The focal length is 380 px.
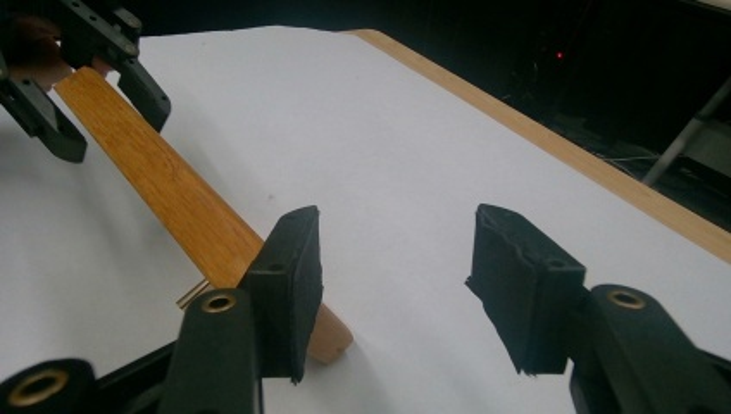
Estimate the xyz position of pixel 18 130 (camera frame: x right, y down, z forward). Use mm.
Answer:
(-300, -66, 322)

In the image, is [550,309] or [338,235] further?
[338,235]

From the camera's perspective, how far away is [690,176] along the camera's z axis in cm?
151.1

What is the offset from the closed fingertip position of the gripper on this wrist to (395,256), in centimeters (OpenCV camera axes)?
(1.4, 3.0, 16.5)

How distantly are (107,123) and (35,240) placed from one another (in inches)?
4.28

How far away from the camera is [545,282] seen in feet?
0.224

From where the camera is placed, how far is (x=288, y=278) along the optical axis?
0.224 feet

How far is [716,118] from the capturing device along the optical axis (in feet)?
4.112

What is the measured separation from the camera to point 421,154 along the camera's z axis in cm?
38.1

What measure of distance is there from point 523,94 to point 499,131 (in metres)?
1.478

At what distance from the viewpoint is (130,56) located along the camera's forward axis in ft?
0.739

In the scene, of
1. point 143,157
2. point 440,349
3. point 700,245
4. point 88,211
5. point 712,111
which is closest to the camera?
point 143,157

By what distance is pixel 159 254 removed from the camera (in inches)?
9.93

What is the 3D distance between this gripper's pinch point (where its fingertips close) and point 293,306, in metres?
0.050

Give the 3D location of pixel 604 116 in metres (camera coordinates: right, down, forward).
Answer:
(1.027, -0.387, 1.597)

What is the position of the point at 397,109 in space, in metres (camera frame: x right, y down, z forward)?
(0.038, -0.115, 0.444)

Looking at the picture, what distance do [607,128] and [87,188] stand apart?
6.129 ft

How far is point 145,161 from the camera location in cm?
19.2

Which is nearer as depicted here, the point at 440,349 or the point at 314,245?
the point at 314,245

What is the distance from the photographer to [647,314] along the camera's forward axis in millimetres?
61

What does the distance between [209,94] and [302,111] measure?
10.5cm

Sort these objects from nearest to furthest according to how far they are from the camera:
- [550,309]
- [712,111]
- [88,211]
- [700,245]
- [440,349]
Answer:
1. [550,309]
2. [440,349]
3. [88,211]
4. [700,245]
5. [712,111]

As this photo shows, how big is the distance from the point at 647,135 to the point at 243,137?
178.8 centimetres

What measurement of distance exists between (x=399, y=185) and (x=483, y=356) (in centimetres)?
16.2

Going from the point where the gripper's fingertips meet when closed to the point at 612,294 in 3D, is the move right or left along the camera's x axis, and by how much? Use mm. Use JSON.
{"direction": "right", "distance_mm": 35}

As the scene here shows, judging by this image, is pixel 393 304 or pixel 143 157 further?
pixel 393 304

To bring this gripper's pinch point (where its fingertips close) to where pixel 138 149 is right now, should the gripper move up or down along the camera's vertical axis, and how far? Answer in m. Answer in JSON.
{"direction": "up", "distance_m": 0.037}
